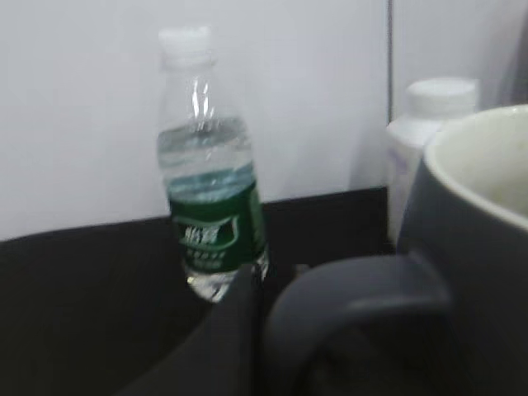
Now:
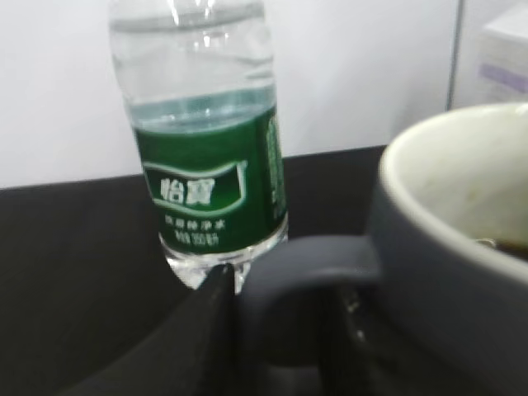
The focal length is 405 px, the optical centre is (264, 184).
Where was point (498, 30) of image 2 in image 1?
[391, 131]
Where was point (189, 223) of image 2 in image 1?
[203, 254]
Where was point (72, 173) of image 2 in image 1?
[111, 216]
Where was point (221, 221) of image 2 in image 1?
[223, 252]
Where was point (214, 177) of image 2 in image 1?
[219, 226]
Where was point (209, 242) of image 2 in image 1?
[215, 266]
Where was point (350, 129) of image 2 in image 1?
[318, 179]
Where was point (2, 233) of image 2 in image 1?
[68, 263]
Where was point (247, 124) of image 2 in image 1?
[238, 194]
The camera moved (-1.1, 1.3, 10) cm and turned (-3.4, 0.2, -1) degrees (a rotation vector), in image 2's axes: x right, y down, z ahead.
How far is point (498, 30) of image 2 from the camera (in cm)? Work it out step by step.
In image 1: (391, 131)
Lens distortion: small
With the camera's turn undone = (391, 131) rotated by (3.4, -0.2, 1) degrees = (392, 109)
Parallax in x = 392 − 498 = -106 px
Pixels from centre = 392 − 264 = 128 px
Depth = (focal length × move right − pixels from centre × move ahead) ÷ parallax = (405 × (-1.1) − 128 × 10) ÷ (-106) = (-445.5 − 1280) ÷ (-106) = -1725.5 ÷ (-106) = 16.3 cm
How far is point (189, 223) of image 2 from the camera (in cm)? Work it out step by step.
In image 1: (203, 254)
Lens distortion: small
With the camera's turn undone = (203, 254) rotated by (3.4, -0.2, 1) degrees = (201, 228)
Parallax in x = 201 − 189 = 12 px
Pixels from centre = 201 − 264 = -63 px
Depth = (focal length × move right − pixels from centre × move ahead) ÷ parallax = (405 × (-1.1) − (-63) × 10) ÷ 12 = (-445.5 − (-630)) ÷ 12 = 184.5 ÷ 12 = 15.4 cm
